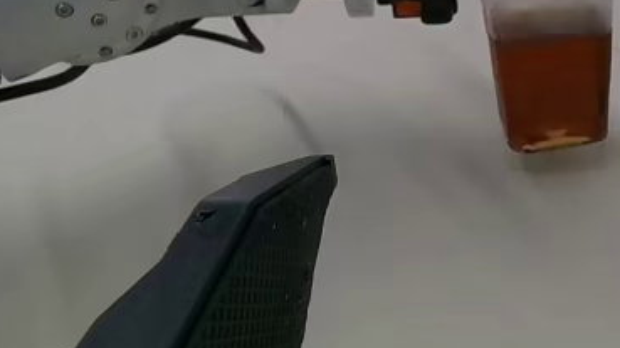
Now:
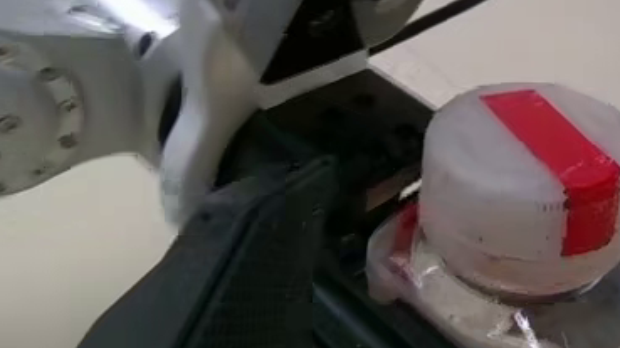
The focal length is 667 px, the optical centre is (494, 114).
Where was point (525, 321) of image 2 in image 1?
moved
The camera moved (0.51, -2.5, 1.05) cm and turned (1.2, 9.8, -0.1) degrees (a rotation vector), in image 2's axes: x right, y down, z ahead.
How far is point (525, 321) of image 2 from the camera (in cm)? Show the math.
Match in image 1: it moved, so can't triangulate
Depth ≈ 10.9 cm
